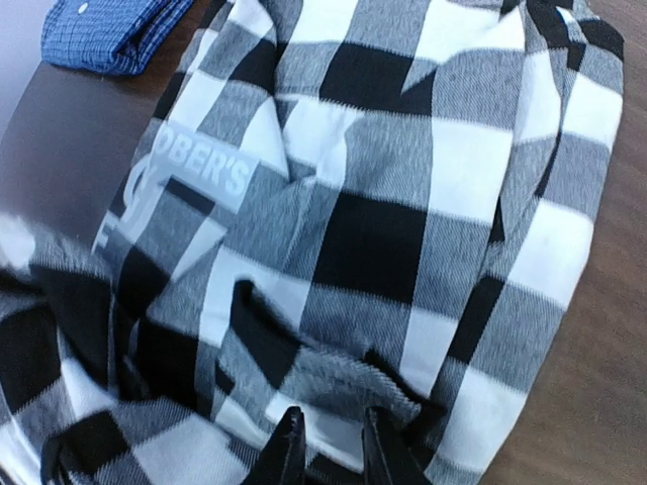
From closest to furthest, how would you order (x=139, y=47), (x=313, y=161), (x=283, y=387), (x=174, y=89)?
(x=283, y=387)
(x=313, y=161)
(x=174, y=89)
(x=139, y=47)

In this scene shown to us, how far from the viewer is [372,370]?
0.335ft

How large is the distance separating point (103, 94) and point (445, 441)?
346 mm

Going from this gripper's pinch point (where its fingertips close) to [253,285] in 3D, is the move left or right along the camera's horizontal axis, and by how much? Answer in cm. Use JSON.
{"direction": "left", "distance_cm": 3.1}

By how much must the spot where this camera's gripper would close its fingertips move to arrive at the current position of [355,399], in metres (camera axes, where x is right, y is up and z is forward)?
(0.007, 0.004, 0.009)

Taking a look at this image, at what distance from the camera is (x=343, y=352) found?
122mm

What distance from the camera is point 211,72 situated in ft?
0.59

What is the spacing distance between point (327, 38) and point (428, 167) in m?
0.10

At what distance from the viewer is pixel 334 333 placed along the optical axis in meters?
0.12

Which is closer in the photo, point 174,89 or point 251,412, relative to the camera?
point 251,412

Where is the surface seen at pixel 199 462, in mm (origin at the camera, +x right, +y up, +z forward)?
(-45, -78, 97)

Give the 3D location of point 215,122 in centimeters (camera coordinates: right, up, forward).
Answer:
(-6.1, 6.4, 17.3)

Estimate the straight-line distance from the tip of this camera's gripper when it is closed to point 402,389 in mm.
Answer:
32

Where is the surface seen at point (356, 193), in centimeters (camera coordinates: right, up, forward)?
(1.1, 1.9, 14.0)

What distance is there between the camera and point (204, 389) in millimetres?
128

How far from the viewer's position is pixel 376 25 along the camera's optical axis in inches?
6.25

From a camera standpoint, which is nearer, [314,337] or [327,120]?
[314,337]

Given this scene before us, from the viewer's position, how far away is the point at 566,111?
0.12m

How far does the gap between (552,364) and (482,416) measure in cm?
3.9

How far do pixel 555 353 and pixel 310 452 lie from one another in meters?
0.10

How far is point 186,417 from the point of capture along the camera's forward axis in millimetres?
111

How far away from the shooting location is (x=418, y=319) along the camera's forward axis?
12.2 centimetres

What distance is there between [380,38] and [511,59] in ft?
0.23

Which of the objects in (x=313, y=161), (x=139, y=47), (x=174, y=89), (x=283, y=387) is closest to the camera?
(x=283, y=387)

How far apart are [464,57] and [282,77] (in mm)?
100

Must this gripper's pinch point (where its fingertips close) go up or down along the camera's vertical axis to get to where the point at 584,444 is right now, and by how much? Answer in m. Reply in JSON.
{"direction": "down", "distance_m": 0.033}
